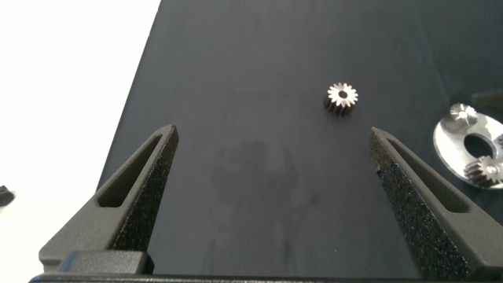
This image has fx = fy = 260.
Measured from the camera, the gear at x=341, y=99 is 42 centimetres away.
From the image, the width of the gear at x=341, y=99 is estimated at 5 centimetres.
